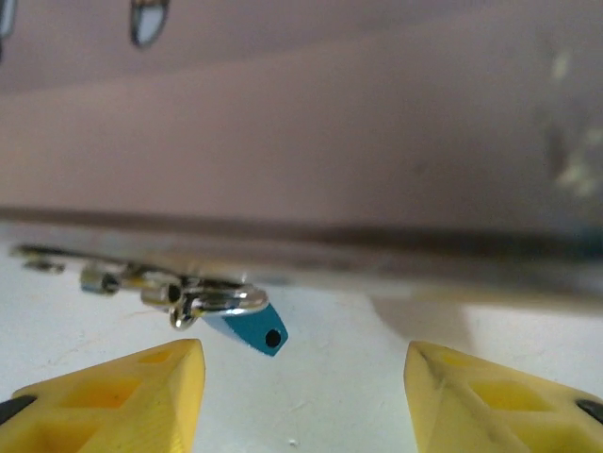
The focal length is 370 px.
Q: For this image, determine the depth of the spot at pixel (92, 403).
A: 2.8 in
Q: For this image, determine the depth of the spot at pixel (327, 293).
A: 4.4 in
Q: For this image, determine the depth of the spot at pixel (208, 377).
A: 4.7 in
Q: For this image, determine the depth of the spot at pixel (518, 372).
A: 2.9 in
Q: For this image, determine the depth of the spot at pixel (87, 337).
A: 5.5 in
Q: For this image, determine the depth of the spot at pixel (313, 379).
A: 4.2 in
